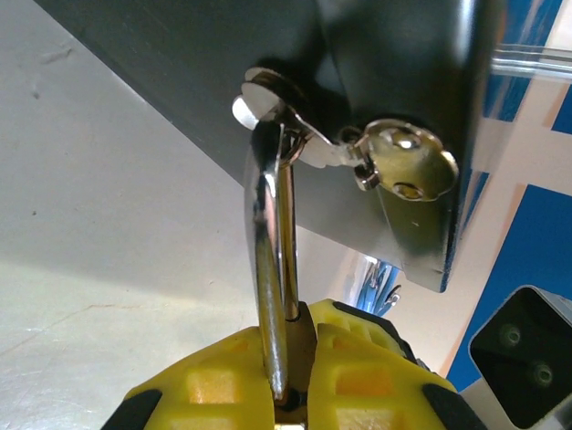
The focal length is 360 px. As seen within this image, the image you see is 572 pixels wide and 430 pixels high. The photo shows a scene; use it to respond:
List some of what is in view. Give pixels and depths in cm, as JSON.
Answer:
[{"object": "metal clasp", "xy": [408, 164], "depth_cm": 5.8}, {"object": "shackle", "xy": [271, 260], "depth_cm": 6.0}]

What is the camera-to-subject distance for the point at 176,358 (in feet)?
0.516

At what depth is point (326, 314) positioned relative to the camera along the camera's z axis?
0.158 m

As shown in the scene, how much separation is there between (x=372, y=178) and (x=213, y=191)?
86 millimetres

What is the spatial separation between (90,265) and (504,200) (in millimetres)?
702

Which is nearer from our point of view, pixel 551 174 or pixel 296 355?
pixel 296 355

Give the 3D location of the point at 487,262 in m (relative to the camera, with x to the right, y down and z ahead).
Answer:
(0.351, 0.083, 0.621)

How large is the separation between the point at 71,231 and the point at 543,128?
2.587 feet

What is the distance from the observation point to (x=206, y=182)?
0.134m

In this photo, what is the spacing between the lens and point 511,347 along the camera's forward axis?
14.7cm

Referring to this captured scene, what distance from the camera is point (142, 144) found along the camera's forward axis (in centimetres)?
10.5

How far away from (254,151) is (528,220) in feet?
2.314

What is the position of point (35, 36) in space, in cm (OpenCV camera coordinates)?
(-5.3, -3.8, 7.5)

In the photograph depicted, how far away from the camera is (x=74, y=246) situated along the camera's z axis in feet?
0.324

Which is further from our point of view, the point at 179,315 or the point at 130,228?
the point at 179,315

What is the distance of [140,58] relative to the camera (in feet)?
0.256

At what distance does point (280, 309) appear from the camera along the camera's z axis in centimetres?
6.5

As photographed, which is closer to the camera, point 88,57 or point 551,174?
point 88,57
